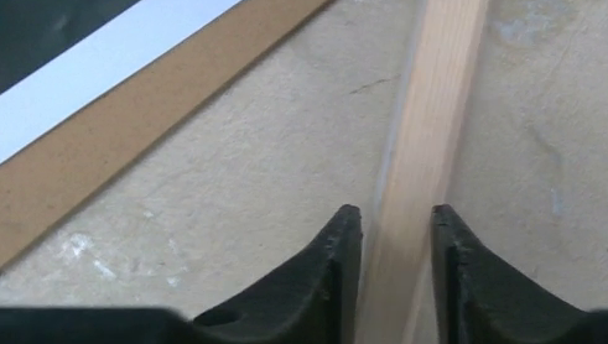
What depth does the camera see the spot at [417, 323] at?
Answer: 17 centimetres
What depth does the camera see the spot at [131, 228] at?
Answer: 17 centimetres
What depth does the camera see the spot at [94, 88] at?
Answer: 17 centimetres
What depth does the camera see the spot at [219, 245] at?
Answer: 17 centimetres
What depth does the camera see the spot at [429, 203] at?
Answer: 16 centimetres
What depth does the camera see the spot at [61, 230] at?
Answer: 18 centimetres
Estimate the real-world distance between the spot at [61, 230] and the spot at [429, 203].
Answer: 11 centimetres
